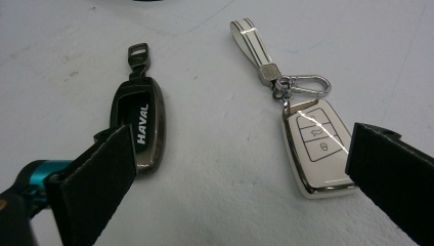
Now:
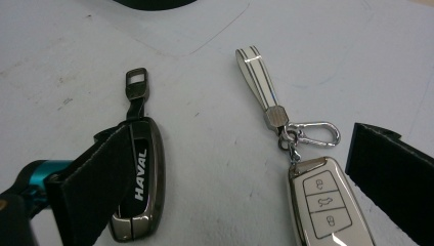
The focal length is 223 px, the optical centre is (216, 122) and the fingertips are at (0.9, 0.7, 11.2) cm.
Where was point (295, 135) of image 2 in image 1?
[288, 85]
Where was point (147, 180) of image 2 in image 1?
[149, 128]
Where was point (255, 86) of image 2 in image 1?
[250, 51]
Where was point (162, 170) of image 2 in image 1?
[163, 120]
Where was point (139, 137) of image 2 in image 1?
[142, 91]
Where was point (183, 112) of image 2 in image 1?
[182, 76]
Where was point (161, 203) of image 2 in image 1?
[161, 145]
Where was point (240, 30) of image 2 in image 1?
[234, 11]
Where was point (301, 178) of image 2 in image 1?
[295, 116]
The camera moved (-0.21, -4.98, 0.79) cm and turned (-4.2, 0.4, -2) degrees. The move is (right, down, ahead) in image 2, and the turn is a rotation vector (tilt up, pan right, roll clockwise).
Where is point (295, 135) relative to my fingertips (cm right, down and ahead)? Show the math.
In image 1: (288, 85)
Lens distortion: small
Corrected for the turn = (288, 85) rotated by (4.2, -0.4, 2) degrees = (289, 71)
Disparity in y = 71 − 135 = -64 px
Pixels from centre = 71 − 122 = -51 px
Depth = (focal length × move down − pixels from centre × move ahead) ÷ disparity = (223 × (-4.98) − (-51) × 0.79) ÷ (-64) = (-1110.54 − (-40.29)) ÷ (-64) = -1070.25 ÷ (-64) = 16.7 cm
Right of the camera = (x − centre x) × depth ÷ focal length = (295 − 216) × 16.7 ÷ 223 = 5.9 cm
Down from the camera = (y − centre y) × depth ÷ focal length = (135 − 122) × 16.7 ÷ 223 = 1.0 cm
From the fingertips = (right, down, depth) − fingertips = (5.9, 1.0, 16.7) − (0.9, 0.7, 11.2) = (5.0, 0.3, 5.5) cm
Is that point where the fingertips would close? no
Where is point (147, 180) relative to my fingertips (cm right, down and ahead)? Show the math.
In image 1: (149, 128)
Lens distortion: small
Corrected for the turn = (149, 128) rotated by (4.2, -0.4, 2) degrees = (147, 109)
Disparity in y = 109 − 180 = -71 px
Pixels from centre = 109 − 122 = -13 px
Depth = (focal length × move down − pixels from centre × move ahead) ÷ disparity = (223 × (-4.98) − (-13) × 0.79) ÷ (-71) = (-1110.54 − (-10.27)) ÷ (-71) = -1100.27 ÷ (-71) = 15.5 cm
Right of the camera = (x − centre x) × depth ÷ focal length = (147 − 216) × 15.5 ÷ 223 = -4.8 cm
Down from the camera = (y − centre y) × depth ÷ focal length = (180 − 122) × 15.5 ÷ 223 = 4.0 cm
From the fingertips = (right, down, depth) − fingertips = (-4.8, 4.0, 15.5) − (0.9, 0.7, 11.2) = (-5.7, 3.3, 4.3) cm
Is that point where the fingertips would close? no
